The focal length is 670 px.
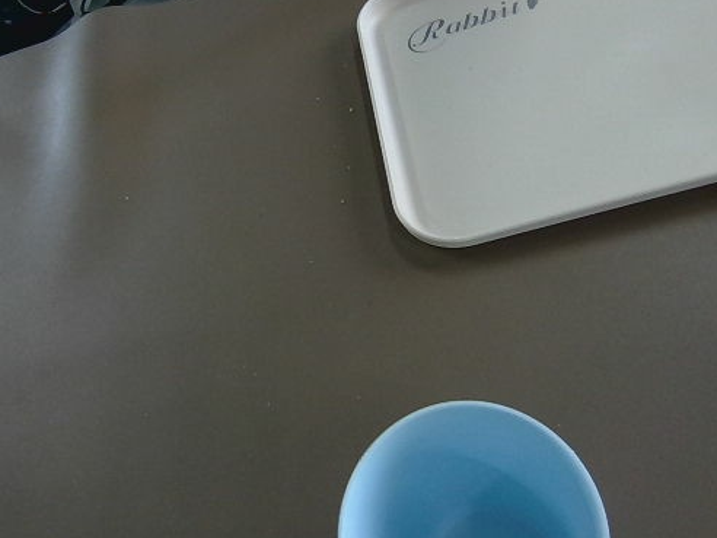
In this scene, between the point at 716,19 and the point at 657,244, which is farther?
the point at 716,19

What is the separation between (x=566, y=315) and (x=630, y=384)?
0.040 meters

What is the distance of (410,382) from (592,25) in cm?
24.5

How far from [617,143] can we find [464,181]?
0.080m

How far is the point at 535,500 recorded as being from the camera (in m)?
0.241

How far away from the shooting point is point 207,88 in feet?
1.537

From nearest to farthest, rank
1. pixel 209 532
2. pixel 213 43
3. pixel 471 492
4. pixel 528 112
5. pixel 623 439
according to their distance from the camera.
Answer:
pixel 471 492 < pixel 623 439 < pixel 209 532 < pixel 528 112 < pixel 213 43

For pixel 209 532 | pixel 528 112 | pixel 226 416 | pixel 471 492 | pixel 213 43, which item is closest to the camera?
pixel 471 492

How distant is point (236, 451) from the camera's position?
31.8 centimetres

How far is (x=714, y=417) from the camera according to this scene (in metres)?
0.274

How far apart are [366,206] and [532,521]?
18.7cm

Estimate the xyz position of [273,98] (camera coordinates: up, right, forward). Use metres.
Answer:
(0.114, -0.057, 0.445)

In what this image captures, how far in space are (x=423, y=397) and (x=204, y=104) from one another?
0.876 feet

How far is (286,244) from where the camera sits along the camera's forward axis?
37.6cm

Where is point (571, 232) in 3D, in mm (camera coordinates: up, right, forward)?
(18, 104, 334)

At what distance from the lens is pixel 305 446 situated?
31.1 centimetres

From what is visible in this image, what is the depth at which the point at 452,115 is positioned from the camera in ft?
1.292

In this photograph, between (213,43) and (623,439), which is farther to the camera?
(213,43)

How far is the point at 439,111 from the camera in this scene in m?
0.399

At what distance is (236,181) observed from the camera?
0.413 metres

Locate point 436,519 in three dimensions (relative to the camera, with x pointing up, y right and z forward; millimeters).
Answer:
(-94, 29, 257)

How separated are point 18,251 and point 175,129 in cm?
13.1

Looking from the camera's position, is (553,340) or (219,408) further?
(219,408)
